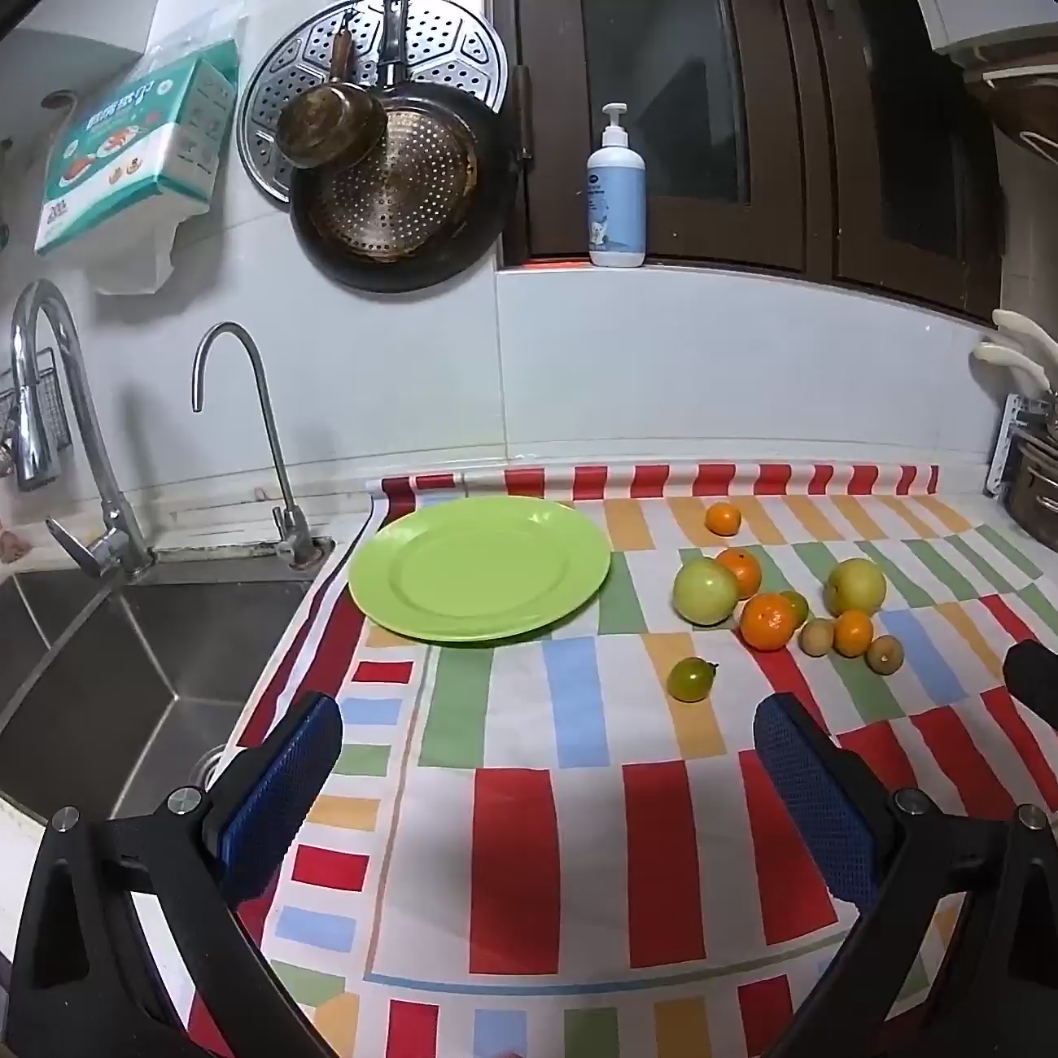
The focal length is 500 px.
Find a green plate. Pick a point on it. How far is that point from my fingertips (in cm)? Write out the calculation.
Where the fingertips would meet: at (547, 683), depth ≈ 13.1 cm
Green plate: at (478, 567), depth ≈ 42.9 cm
Ahead = object depth − fingertip depth = 42.9 − 13.1 = 29.8 cm
Right of the fingertips ≈ -5.9 cm
Down from the fingertips ≈ -2.3 cm
Straight-line distance = √(ahead² + right² + down²) = √(29.8² + (-5.9)² + (-2.3)²) = 30.5 cm
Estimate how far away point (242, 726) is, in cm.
27.9
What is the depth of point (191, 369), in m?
0.458
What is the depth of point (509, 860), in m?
0.210
